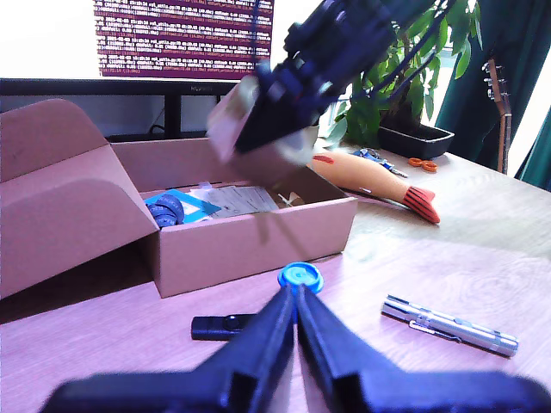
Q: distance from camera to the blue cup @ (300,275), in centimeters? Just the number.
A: 31.1
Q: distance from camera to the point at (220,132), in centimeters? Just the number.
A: 36.4
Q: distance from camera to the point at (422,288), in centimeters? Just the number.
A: 39.2
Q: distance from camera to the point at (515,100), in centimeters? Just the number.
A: 110.2
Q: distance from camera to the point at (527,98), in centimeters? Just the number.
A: 108.6
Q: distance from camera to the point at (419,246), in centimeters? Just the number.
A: 46.7
